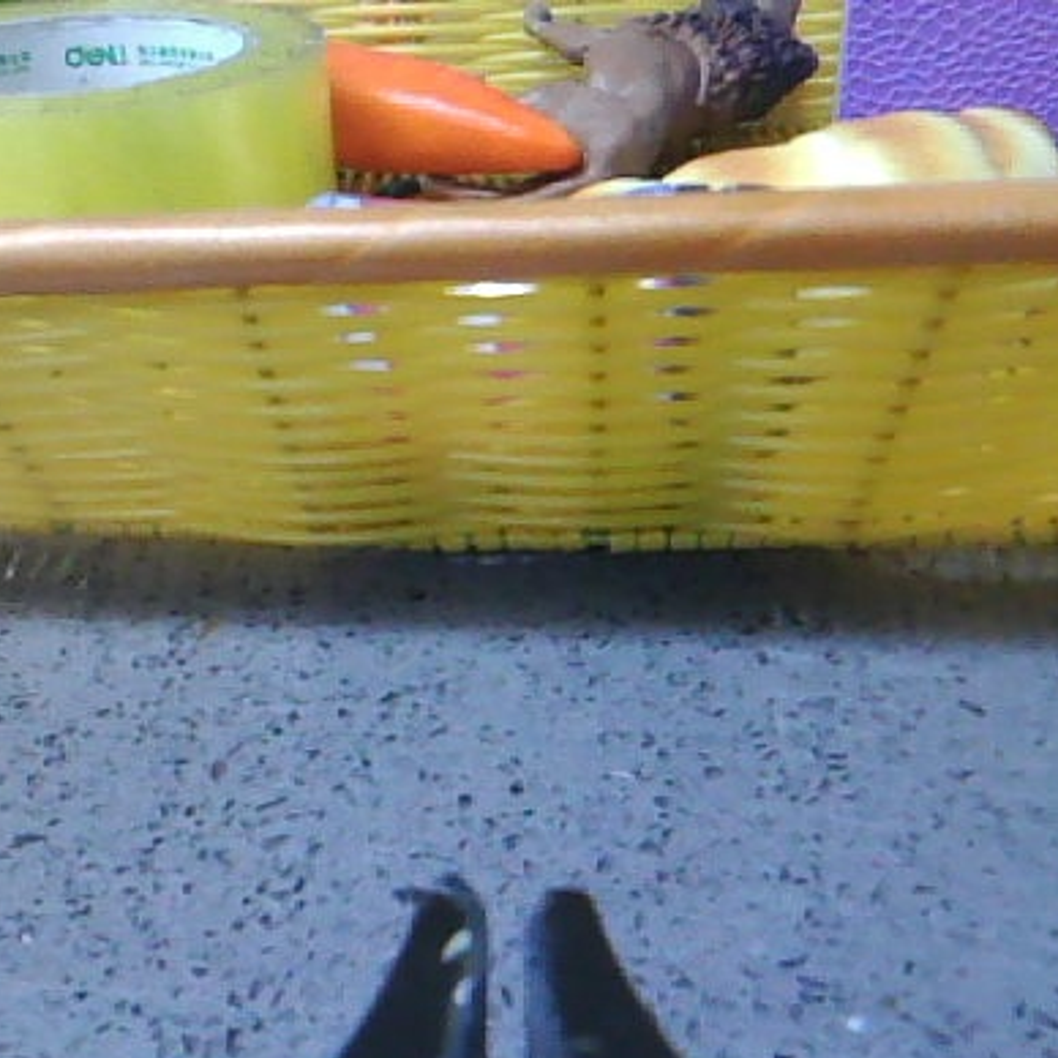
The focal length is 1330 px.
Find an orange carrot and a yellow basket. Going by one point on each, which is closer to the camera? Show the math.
Orange carrot: at (440, 118), depth ≈ 33.3 cm
Yellow basket: at (508, 380), depth ≈ 18.4 cm
Comparison: 18.4 < 33.3
Answer: yellow basket
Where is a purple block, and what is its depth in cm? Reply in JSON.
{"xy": [983, 58], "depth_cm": 30.4}
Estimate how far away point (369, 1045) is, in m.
0.088
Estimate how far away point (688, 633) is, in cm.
21.7
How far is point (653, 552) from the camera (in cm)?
23.5
